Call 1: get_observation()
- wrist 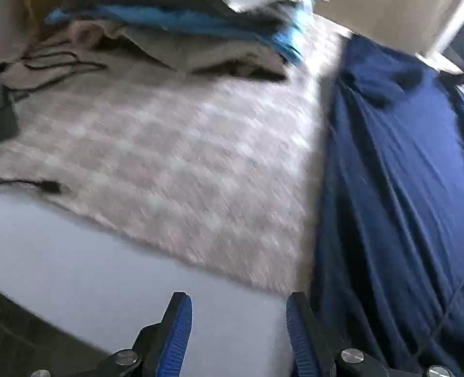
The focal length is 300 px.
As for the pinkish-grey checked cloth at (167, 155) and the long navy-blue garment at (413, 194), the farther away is the long navy-blue garment.
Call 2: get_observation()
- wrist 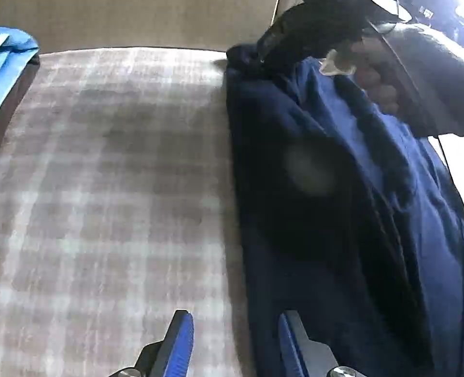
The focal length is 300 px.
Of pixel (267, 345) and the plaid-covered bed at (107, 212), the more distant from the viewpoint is the plaid-covered bed at (107, 212).
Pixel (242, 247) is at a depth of 22.5 centimetres.
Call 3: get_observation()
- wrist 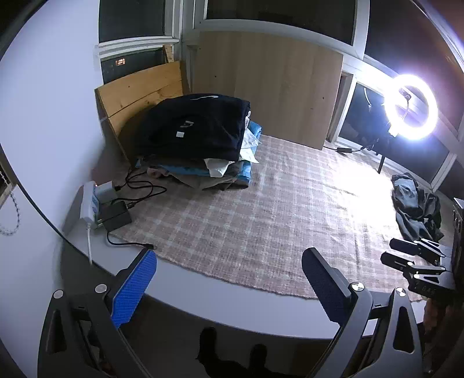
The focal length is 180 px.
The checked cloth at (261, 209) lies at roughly 43.1 centimetres from the camera.
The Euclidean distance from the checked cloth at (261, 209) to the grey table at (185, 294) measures 25.9 centimetres.
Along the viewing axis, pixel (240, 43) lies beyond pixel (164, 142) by 11.2 centimetres.
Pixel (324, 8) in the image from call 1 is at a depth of 49.0 centimetres.
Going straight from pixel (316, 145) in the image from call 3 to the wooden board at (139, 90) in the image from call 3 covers 65.4 centimetres.
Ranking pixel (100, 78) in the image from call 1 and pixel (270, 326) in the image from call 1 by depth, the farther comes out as pixel (100, 78) in the image from call 1.
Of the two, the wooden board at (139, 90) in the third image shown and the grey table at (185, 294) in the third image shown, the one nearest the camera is the grey table.
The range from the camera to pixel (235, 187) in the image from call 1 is 22.4 centimetres.
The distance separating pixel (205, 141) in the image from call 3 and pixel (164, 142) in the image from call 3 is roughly 9.0 centimetres.
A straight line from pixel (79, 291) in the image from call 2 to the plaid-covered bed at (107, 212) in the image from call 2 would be 6.5 centimetres long.
